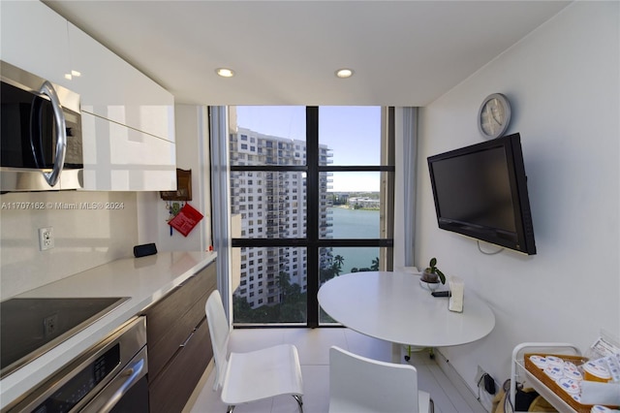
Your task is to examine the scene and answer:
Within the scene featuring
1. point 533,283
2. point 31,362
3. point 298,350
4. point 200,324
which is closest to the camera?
point 31,362

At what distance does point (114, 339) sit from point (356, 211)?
2.36 m

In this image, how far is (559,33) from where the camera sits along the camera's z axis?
1.21 meters

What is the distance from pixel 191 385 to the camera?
179cm

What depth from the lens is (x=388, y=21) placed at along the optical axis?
49.2 inches

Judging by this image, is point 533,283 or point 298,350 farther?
point 298,350

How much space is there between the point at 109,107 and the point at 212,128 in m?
1.23

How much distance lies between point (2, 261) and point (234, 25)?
1.67 meters

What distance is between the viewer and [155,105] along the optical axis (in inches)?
71.9

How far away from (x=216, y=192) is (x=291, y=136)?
3.43 feet

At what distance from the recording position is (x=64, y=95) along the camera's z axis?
1147 millimetres

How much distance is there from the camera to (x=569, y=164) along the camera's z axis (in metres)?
1.17

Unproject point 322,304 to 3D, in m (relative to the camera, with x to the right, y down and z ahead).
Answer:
(0.08, 0.64, 1.60)

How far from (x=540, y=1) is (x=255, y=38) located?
1.40 metres

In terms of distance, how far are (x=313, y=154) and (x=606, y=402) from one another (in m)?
2.54

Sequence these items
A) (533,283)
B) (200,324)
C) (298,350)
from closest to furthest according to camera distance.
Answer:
(533,283) → (200,324) → (298,350)

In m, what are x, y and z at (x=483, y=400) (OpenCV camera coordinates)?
(1.22, 1.37, 1.72)

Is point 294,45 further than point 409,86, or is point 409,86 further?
point 409,86

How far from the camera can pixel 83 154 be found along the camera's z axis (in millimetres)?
1268

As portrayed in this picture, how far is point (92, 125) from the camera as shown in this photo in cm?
132

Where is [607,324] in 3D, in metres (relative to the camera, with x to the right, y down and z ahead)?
(1.26, 0.50, 1.03)

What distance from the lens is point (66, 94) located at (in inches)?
45.6

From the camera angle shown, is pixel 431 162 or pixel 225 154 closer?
pixel 431 162
